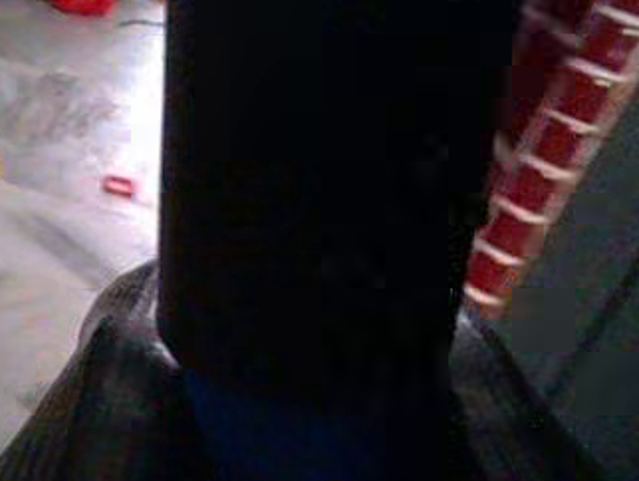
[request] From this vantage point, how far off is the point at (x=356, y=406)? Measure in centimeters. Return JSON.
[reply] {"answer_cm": 6.4}
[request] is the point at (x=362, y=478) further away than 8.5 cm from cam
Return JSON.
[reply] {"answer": false}
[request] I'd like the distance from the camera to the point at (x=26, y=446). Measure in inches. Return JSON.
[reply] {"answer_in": 2.4}
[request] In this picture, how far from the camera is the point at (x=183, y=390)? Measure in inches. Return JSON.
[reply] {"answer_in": 2.6}
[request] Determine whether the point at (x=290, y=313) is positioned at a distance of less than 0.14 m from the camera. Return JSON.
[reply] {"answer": true}
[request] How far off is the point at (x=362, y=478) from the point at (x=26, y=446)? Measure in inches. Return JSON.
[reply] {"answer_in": 1.1}
